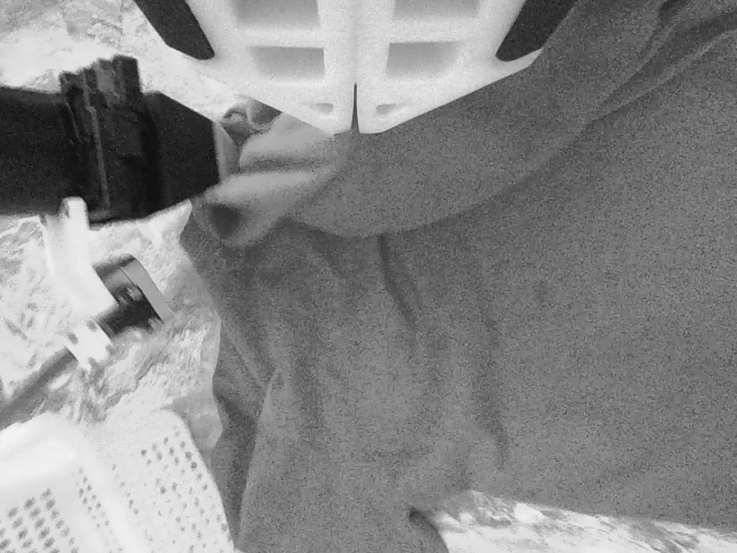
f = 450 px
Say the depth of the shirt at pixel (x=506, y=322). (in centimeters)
About 26.6 cm.
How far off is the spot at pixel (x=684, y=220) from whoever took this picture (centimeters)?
About 22.6 cm.
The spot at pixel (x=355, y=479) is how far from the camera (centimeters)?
About 30.7 cm.
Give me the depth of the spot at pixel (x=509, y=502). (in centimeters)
About 28.4 cm.
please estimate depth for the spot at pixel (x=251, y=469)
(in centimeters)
About 31.9 cm.
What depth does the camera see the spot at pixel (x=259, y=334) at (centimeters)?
About 31.7 cm.
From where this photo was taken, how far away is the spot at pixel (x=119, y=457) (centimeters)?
About 29.1 cm.
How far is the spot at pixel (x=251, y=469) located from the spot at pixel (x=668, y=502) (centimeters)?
About 25.9 cm.
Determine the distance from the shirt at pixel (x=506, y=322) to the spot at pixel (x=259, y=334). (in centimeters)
About 16.5 cm.
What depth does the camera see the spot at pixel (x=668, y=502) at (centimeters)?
About 24.9 cm.
